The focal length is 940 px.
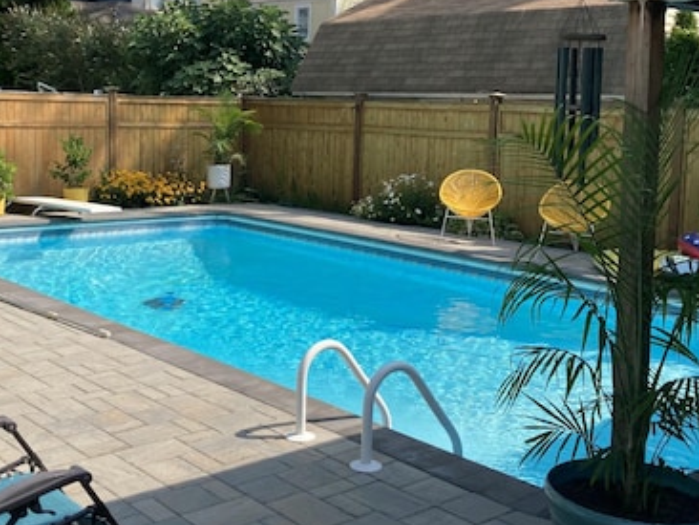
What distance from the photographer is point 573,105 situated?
9165 mm

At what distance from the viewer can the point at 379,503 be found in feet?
13.8

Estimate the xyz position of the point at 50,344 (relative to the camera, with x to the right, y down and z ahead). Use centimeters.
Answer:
(-213, 58, 664)

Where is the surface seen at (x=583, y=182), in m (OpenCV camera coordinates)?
(0.81, -0.28, 3.29)

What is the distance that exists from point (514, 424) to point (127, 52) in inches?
567

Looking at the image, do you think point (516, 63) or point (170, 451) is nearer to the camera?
point (170, 451)

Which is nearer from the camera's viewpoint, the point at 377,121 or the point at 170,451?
the point at 170,451

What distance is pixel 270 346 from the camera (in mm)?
8571

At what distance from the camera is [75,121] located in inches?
587

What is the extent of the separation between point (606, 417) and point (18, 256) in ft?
26.8

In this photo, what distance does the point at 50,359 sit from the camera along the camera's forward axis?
20.4 ft

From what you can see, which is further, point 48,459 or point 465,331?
point 465,331

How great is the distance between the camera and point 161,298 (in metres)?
10.1

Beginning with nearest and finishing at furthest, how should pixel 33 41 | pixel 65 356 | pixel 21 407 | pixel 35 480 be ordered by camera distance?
pixel 35 480 → pixel 21 407 → pixel 65 356 → pixel 33 41

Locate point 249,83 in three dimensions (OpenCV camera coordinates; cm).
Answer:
(-194, -347, 1789)

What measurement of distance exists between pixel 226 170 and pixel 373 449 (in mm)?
11222

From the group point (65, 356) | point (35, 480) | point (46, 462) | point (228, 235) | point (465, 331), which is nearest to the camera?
point (35, 480)

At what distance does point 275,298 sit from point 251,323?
114cm

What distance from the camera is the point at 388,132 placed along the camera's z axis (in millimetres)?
14510

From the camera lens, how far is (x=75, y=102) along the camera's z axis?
584 inches

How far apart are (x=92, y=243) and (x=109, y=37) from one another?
768 centimetres

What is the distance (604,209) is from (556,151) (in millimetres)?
259

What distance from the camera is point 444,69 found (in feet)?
56.7
